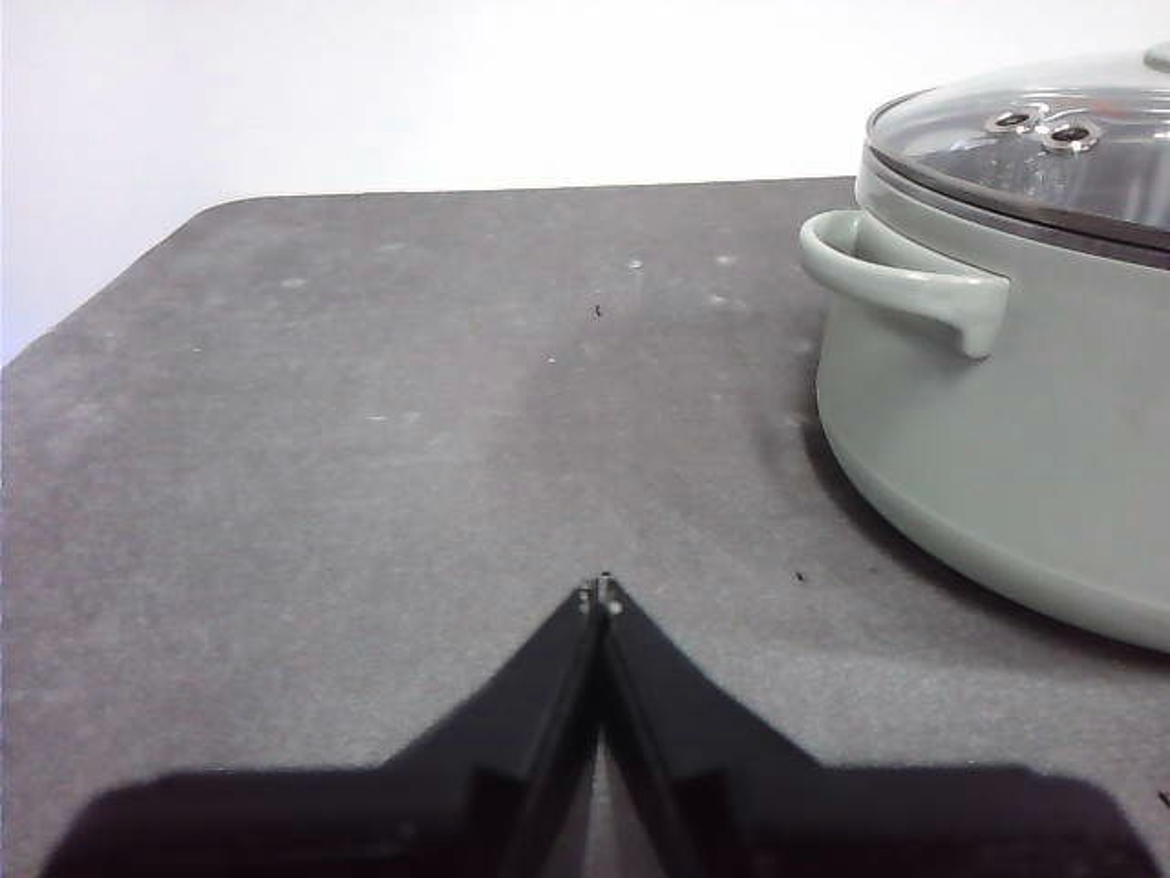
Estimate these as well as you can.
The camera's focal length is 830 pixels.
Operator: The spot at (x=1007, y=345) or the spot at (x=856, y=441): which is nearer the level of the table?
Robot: the spot at (x=856, y=441)
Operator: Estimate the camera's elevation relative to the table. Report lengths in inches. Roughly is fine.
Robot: 8 inches
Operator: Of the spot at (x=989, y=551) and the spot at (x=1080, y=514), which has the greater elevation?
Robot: the spot at (x=1080, y=514)
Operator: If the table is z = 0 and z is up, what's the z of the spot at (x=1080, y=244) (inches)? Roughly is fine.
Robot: 5 inches
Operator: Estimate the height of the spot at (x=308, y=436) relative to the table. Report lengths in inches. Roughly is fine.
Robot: 0 inches
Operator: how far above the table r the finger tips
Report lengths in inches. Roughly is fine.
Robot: 5 inches
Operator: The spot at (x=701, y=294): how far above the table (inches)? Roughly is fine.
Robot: 0 inches
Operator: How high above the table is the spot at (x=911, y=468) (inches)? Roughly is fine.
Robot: 2 inches
